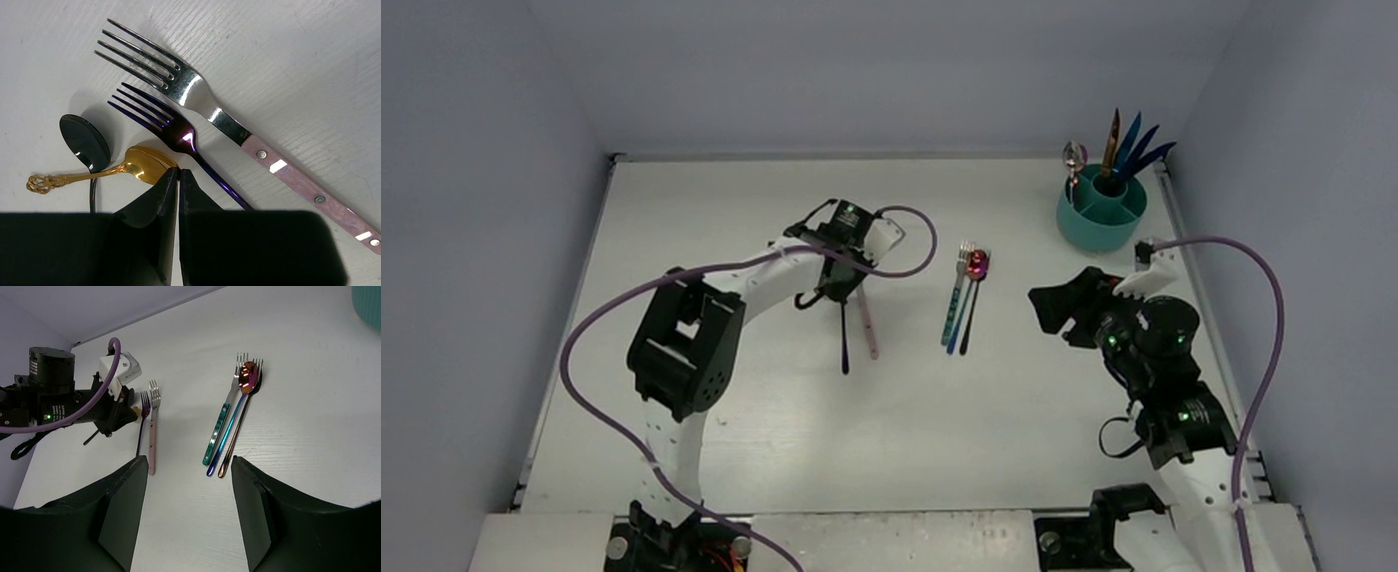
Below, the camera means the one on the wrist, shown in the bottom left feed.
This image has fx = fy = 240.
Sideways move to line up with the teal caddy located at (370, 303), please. 0.23 m to the right
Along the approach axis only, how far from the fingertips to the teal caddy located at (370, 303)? ~0.23 m
